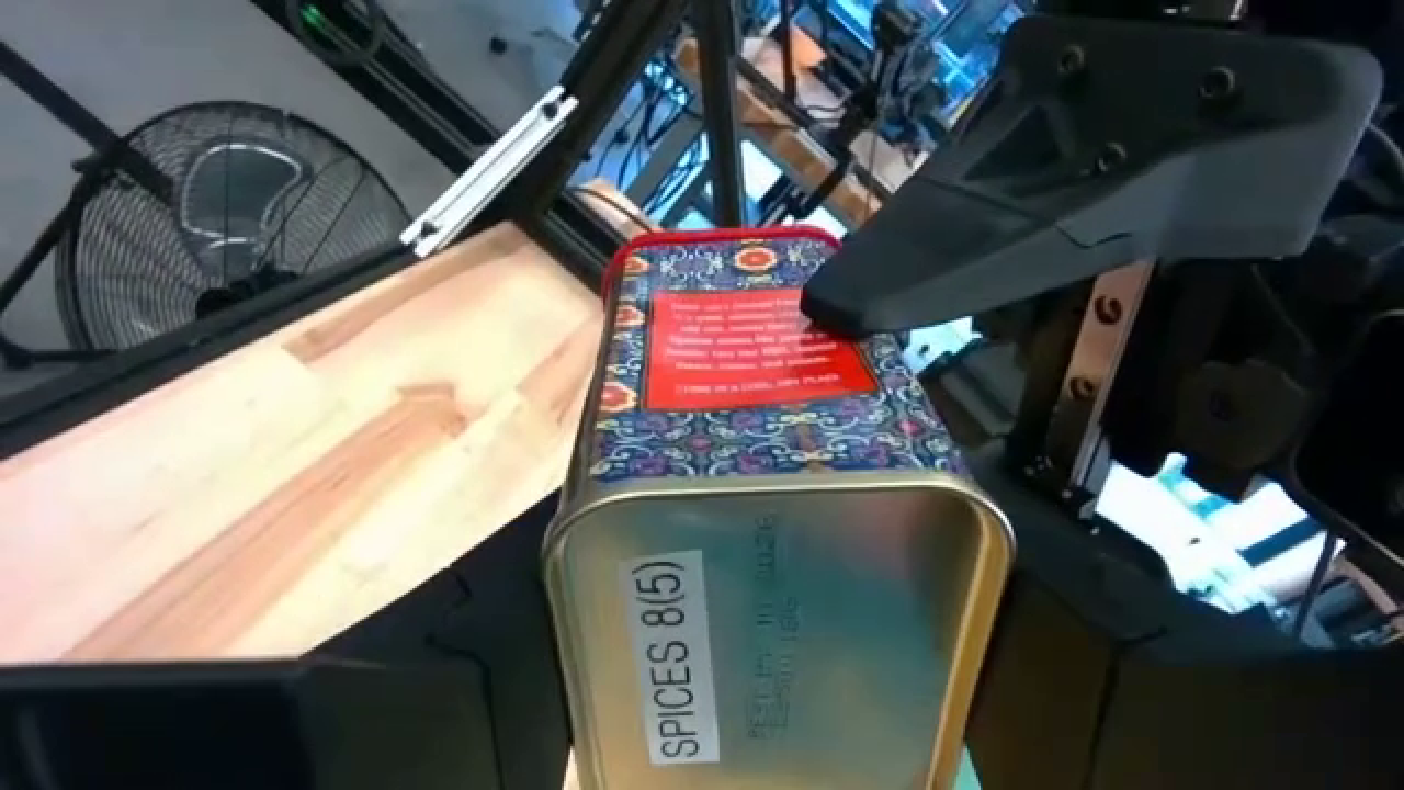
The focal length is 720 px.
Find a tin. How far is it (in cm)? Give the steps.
Pixel: (782, 540)
Edges: (560, 509), (997, 509)
Span in pixels = 997 - 560 = 437 px
Physical span ≈ 4.3 cm
Distance = focal length × physical span / span in pixels = 720 × 4.3 / 437 = 7.1 cm
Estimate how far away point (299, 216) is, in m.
0.970
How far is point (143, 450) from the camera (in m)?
0.267
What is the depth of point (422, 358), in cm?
39.1
